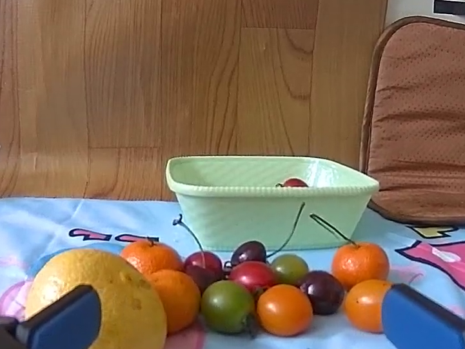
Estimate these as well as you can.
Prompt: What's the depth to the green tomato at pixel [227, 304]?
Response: 10.0 in

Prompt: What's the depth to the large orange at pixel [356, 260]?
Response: 11.9 in

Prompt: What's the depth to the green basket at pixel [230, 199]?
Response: 14.0 in

